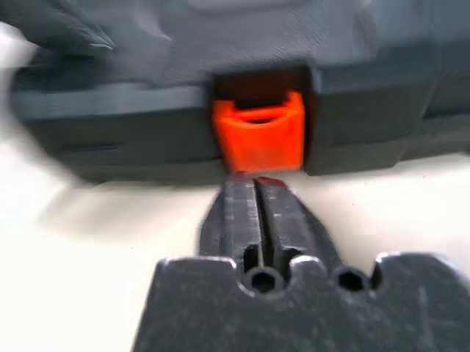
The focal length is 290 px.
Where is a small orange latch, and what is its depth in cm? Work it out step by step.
Pixel: (261, 139)
Edges: (219, 139), (304, 129)
Span in pixels = √((304 − 219)² + (139 − 129)²) = 86 px
True span ≈ 3.1 cm
Depth = focal length × true span / span in pixels = 290 × 3.1 / 86 = 10.5 cm
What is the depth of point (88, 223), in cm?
13.9
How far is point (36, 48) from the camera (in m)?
0.127
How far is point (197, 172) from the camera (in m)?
0.119
